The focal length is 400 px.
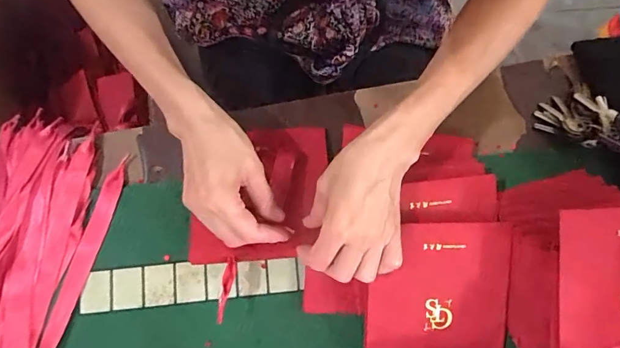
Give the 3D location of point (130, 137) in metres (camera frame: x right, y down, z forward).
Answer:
(-0.194, -0.040, 0.442)

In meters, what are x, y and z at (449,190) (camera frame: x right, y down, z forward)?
(0.137, 0.015, 0.396)

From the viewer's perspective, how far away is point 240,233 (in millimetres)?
347

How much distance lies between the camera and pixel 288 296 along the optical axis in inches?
16.57

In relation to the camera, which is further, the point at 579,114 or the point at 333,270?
the point at 579,114

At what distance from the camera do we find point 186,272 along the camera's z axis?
0.42 meters

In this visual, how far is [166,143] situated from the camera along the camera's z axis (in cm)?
45.0

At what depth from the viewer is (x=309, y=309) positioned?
0.41m

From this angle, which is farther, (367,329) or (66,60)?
(66,60)

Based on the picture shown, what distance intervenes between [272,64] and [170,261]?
0.28 m

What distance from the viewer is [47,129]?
44.3cm

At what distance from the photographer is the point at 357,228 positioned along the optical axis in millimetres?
327

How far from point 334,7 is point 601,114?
33.5 centimetres

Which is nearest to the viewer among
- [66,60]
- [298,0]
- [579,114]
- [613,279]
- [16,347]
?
[613,279]

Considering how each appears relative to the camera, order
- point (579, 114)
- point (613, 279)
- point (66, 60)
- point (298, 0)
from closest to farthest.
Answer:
point (613, 279) < point (579, 114) < point (298, 0) < point (66, 60)

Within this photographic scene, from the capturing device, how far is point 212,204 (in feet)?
1.09

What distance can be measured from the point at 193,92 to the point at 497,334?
0.37m

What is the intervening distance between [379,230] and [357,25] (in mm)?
308

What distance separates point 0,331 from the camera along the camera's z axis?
1.282ft

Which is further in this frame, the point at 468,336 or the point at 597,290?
the point at 468,336

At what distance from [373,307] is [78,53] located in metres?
0.77

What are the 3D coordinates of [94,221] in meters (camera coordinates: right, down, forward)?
(-0.221, 0.048, 0.423)
